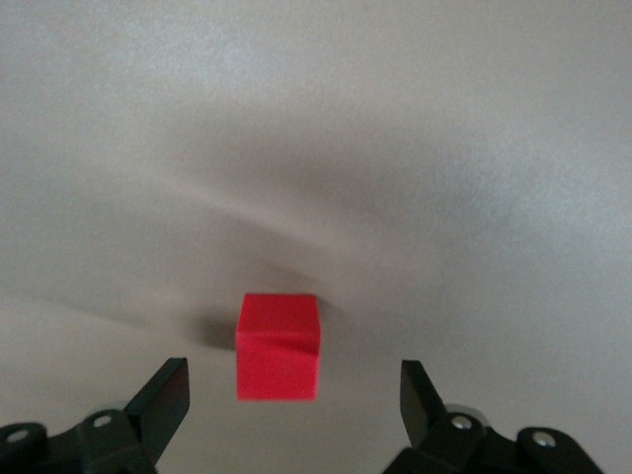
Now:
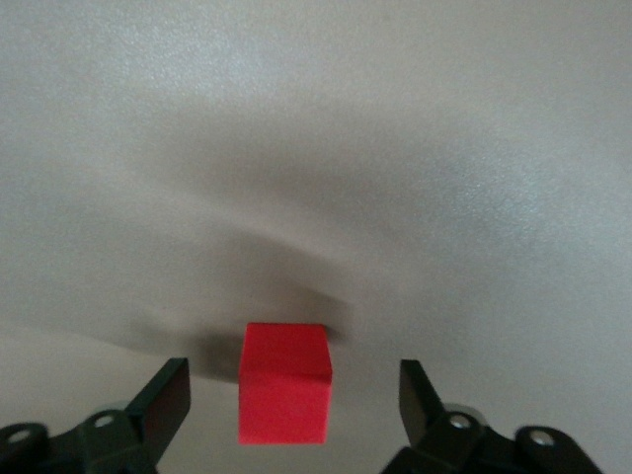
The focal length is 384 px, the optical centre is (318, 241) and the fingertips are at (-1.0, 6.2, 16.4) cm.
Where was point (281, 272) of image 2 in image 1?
[278, 253]
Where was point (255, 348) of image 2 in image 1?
[251, 316]
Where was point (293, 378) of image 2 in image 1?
[286, 343]
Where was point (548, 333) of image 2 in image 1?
[539, 321]
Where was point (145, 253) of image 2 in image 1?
[147, 236]
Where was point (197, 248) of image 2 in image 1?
[196, 233]
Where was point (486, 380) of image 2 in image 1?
[476, 365]
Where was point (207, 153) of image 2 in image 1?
[207, 143]
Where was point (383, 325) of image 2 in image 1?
[376, 302]
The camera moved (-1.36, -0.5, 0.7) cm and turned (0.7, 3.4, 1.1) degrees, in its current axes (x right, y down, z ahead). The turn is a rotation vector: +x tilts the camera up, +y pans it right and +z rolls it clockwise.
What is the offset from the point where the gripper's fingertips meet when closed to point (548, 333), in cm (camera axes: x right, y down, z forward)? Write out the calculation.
In image 1: (539, 321)
Lens distortion: small
Corrected for the turn = (539, 321) rotated by (-0.7, -3.4, -1.1) degrees = (512, 319)
Parallax in x = 512 − 548 = -36 px
Pixels from centre = 512 − 318 = 194 px
Depth = (focal length × move right − pixels from centre × move ahead) ÷ parallax = (384 × (-1.36) − 194 × 0.7) ÷ (-36) = (-522.24 − 135.8) ÷ (-36) = -658.04 ÷ (-36) = 18.3 cm
Right of the camera = (x − centre x) × depth ÷ focal length = (548 − 318) × 18.3 ÷ 384 = 11.0 cm
Down from the camera = (y − centre y) × depth ÷ focal length = (333 − 241) × 18.3 ÷ 384 = 4.4 cm
From the fingertips = (right, down, depth) − fingertips = (11.0, 4.4, 18.3) − (-1.0, 6.2, 16.4) = (12.0, -1.8, 1.9) cm
Would the fingertips close on that exact spot? no
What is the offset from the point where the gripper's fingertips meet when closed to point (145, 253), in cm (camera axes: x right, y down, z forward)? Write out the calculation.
In image 1: (147, 236)
Lens distortion: small
Corrected for the turn = (147, 236) rotated by (-0.7, -3.4, -1.1) degrees = (119, 244)
Parallax in x = 119 − 145 = -26 px
Pixels from centre = 119 − 318 = -199 px
Depth = (focal length × move right − pixels from centre × move ahead) ÷ parallax = (384 × (-1.36) − (-199) × 0.7) ÷ (-26) = (-522.24 − (-139.3)) ÷ (-26) = -382.94 ÷ (-26) = 14.7 cm
Right of the camera = (x − centre x) × depth ÷ focal length = (145 − 318) × 14.7 ÷ 384 = -6.6 cm
Down from the camera = (y − centre y) × depth ÷ focal length = (253 − 241) × 14.7 ÷ 384 = 0.5 cm
From the fingertips = (right, down, depth) − fingertips = (-6.6, 0.5, 14.7) − (-1.0, 6.2, 16.4) = (-5.6, -5.7, -1.7) cm
Would the fingertips close on that exact spot? no
